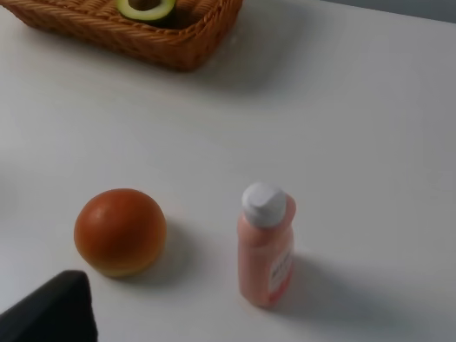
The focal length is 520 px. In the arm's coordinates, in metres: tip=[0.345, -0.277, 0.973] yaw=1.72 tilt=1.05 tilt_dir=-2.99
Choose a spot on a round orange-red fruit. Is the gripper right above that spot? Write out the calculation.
Round orange-red fruit: at (120, 231)
Where the gripper would land: below the image
Error right in the image ≈ -0.117 m
Error up in the image ≈ 0.136 m
Image right, in the arm's axes = (cos(yaw), sin(yaw)) = (cos(1.72), sin(1.72)) = (-0.149, 0.989)
Image up, in the arm's axes = (-sin(yaw), cos(yaw)) = (-0.989, -0.149)
Move = error right × image right + error up × image up = -0.117 × (-0.149, 0.989) + 0.136 × (-0.989, -0.149) = (-0.117, -0.136) m
Target = tip + move = (0.345, -0.277) + (-0.117, -0.136) = (0.228, -0.413) m
Length of the move = √((-0.117)² + (-0.136)²) = 0.179 m
Lined up (within 0.02 m)? 0.179 ≥ 0.02, so no
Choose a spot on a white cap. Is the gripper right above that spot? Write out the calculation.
White cap: at (263, 204)
Where the gripper would land: below the image
Error right in the image ≈ -0.013 m
Error up in the image ≈ 0.116 m
Image right, in the arm's axes = (cos(yaw), sin(yaw)) = (cos(1.72), sin(1.72)) = (-0.149, 0.989)
Image up, in the arm's axes = (-sin(yaw), cos(yaw)) = (-0.989, -0.149)
Move = error right × image right + error up × image up = -0.013 × (-0.149, 0.989) + 0.116 × (-0.989, -0.149) = (-0.113, -0.030) m
Target = tip + move = (0.345, -0.277) + (-0.113, -0.030) = (0.232, -0.307) m
Length of the move = √((-0.113)² + (-0.030)²) = 0.117 m
Lined up (within 0.02 m)? 0.117 ≥ 0.02, so no
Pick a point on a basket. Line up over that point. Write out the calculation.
Basket: at (201, 38)
Where the gripper would land: below the image
Error right in the image ≈ -0.079 m
Error up in the image ≈ 0.362 m
Image right, in the arm's axes = (cos(yaw), sin(yaw)) = (cos(1.72), sin(1.72)) = (-0.149, 0.989)
Image up, in the arm's axes = (-sin(yaw), cos(yaw)) = (-0.989, -0.149)
Move = error right × image right + error up × image up = -0.079 × (-0.149, 0.989) + 0.362 × (-0.989, -0.149) = (-0.346, -0.132) m
Target = tip + move = (0.345, -0.277) + (-0.346, -0.132) = (-0.001, -0.409) m
Length of the move = √((-0.346)² + (-0.132)²) = 0.370 m
Already lined up (within 0.02 m)? 0.370 ≥ 0.02, so no
